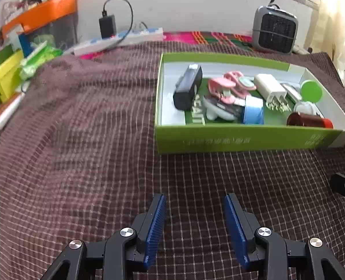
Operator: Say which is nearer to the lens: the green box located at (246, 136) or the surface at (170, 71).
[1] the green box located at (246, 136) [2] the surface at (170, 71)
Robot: [1]
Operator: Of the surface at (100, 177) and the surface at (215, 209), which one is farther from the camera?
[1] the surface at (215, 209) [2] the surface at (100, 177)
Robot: [2]
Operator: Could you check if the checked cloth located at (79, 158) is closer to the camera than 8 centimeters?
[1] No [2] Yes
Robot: [1]
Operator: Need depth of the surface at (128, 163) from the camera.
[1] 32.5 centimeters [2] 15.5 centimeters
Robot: [2]
